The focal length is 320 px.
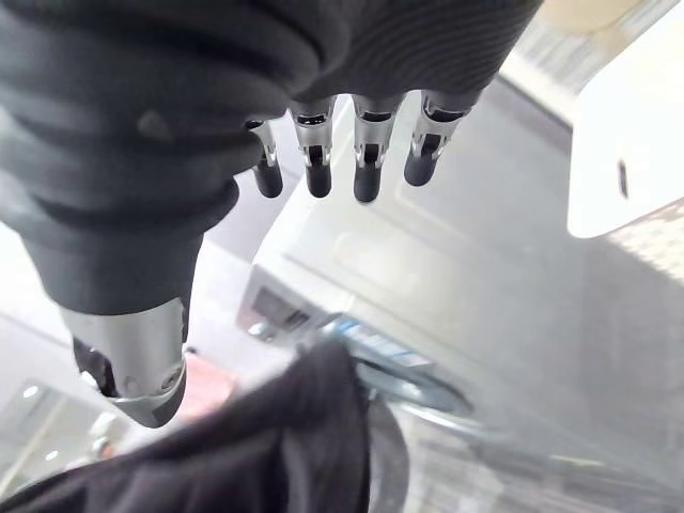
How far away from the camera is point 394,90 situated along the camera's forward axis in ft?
0.270

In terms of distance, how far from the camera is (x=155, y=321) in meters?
0.090

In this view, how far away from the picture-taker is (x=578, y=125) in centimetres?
34.6

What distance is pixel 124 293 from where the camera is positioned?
6.2cm

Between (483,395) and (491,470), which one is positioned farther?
(491,470)

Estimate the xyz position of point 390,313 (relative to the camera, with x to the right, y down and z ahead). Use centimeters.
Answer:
(7.6, 6.0, 42.6)

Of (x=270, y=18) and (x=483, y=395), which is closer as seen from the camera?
(x=270, y=18)

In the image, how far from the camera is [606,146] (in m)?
0.332

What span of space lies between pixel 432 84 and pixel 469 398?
0.446m

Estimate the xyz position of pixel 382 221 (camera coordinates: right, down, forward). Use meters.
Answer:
(0.071, -0.066, 0.466)

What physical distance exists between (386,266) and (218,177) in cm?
39.3

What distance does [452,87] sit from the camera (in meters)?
0.084

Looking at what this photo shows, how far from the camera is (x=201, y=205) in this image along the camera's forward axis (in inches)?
2.50

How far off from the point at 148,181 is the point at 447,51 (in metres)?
0.066

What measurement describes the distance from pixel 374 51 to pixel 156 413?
5.20 inches

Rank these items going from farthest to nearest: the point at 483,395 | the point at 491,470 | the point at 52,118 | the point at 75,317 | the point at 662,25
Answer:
the point at 491,470, the point at 483,395, the point at 662,25, the point at 75,317, the point at 52,118

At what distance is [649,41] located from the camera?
0.308 m

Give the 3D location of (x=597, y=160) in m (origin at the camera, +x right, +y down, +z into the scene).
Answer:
(0.263, -0.106, 0.321)

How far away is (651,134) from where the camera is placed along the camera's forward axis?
0.343 metres

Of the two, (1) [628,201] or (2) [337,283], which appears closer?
(1) [628,201]

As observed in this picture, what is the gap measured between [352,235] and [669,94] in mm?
367

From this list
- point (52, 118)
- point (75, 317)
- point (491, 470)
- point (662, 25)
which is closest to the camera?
point (52, 118)

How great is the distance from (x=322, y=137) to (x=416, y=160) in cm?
4.9
